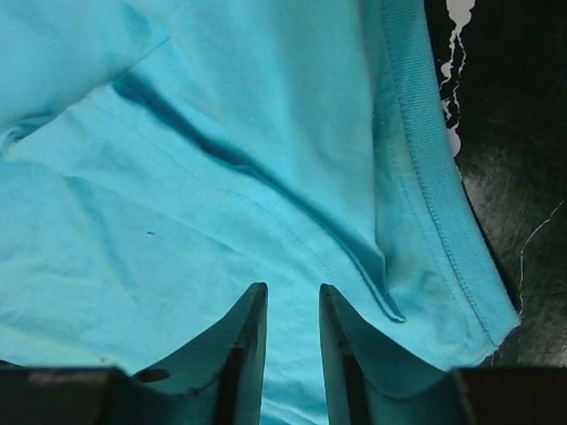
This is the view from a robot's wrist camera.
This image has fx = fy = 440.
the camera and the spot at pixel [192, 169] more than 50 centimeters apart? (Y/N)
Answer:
N
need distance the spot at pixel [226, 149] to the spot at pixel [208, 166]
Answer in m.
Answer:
0.010
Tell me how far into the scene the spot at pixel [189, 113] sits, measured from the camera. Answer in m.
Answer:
0.181
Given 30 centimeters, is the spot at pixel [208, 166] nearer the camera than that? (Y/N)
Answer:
Y
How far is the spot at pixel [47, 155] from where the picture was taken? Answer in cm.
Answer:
20.8
